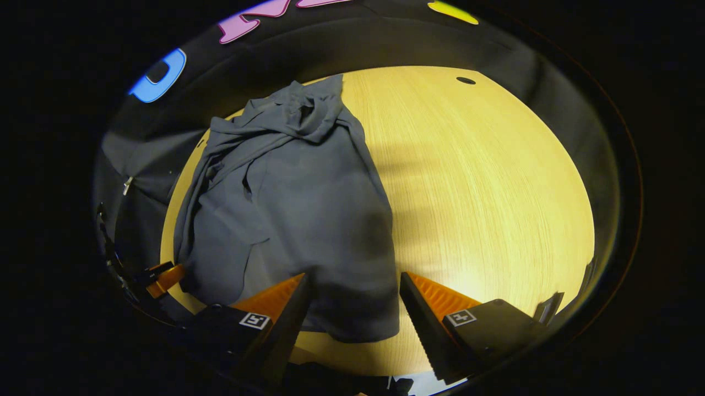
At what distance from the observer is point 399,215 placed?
0.637 feet

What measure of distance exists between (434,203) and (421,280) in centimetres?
10.4

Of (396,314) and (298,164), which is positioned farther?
(298,164)

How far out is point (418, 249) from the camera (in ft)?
0.567

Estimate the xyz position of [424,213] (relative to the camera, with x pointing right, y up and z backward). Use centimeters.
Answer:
(8.0, -1.4, -18.8)

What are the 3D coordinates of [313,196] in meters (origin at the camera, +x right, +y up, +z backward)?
(-0.051, 0.008, -0.217)

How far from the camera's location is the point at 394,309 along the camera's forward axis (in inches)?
5.49

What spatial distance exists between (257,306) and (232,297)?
16.1 cm

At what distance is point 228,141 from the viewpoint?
30.4 cm

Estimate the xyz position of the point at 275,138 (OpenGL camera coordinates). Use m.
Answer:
(-0.144, 0.134, -0.284)

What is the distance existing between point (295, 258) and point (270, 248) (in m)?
0.040

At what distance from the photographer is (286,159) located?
26.3 cm

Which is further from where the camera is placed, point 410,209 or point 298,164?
point 298,164

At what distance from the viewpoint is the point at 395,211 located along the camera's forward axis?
0.646 feet

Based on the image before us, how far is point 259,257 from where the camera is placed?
19.1 centimetres

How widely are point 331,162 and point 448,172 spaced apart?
6.13 inches

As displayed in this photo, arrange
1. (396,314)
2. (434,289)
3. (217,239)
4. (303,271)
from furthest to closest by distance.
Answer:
(217,239)
(303,271)
(396,314)
(434,289)

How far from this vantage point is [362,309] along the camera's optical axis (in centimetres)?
14.2

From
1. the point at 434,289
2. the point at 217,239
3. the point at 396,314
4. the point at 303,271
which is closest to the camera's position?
the point at 434,289

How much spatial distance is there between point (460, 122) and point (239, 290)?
0.447m

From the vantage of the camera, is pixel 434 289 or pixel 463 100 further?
pixel 463 100

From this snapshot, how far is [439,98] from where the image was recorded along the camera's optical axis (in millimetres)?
264

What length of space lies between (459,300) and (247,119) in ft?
1.956
